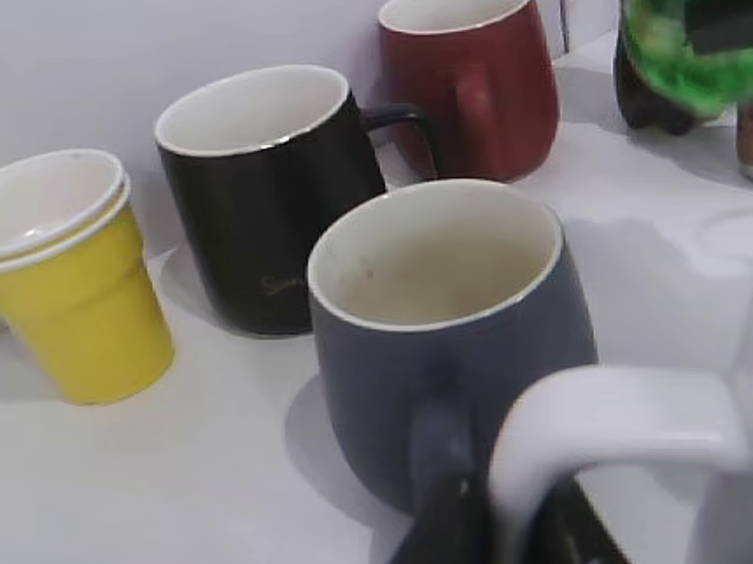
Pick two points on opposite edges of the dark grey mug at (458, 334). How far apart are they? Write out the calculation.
Real size ≈ 8.3 cm
Edge pixels: (322, 380), (581, 293)
Apparent size = √((581 − 322)² + (380 − 293)²) = 273 px
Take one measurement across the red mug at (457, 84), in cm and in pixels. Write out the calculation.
Real size ≈ 8.4 cm
Edge pixels: (388, 98), (551, 66)
Apparent size = √((551 − 388)² + (98 − 66)²) = 166 px
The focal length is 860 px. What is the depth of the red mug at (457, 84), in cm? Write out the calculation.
Depth = focal length × real size ÷ apparent size = 860 × 8.4 ÷ 166 = 43.5 cm
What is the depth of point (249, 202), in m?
0.334
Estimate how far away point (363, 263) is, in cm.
27.6
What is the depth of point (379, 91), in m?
0.493
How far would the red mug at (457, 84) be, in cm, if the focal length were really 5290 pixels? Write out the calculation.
Depth = focal length × real size ÷ apparent size = 5290 × 8.4 ÷ 166 = 267.7 cm
